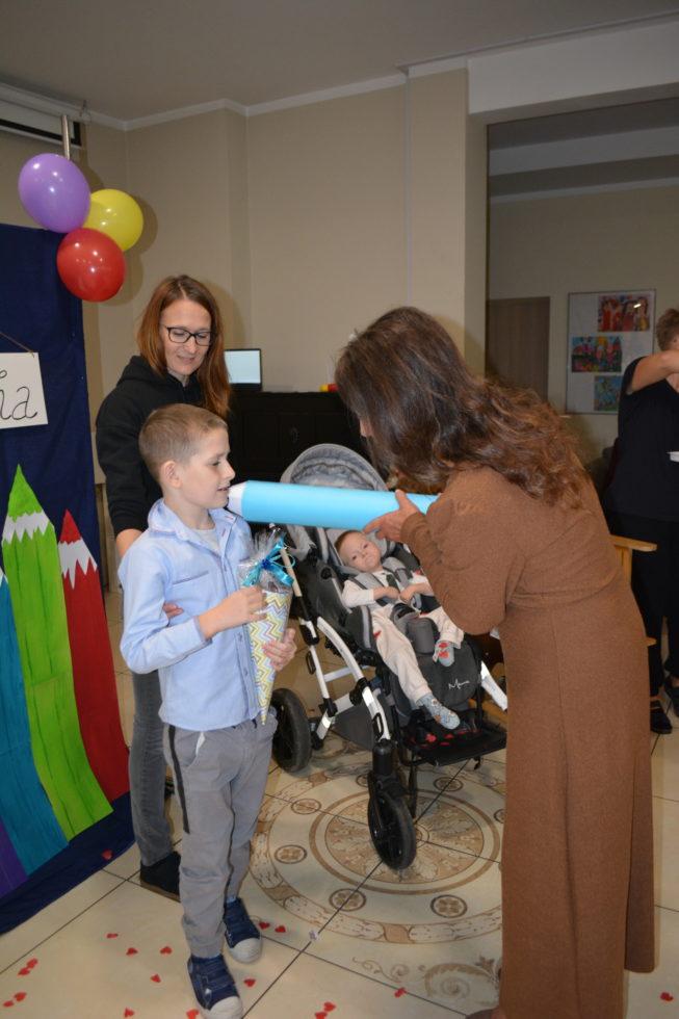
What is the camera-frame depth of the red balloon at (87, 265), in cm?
214.5
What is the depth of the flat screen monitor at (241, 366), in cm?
524.2
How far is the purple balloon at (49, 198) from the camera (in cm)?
210.7
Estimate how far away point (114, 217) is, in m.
2.330
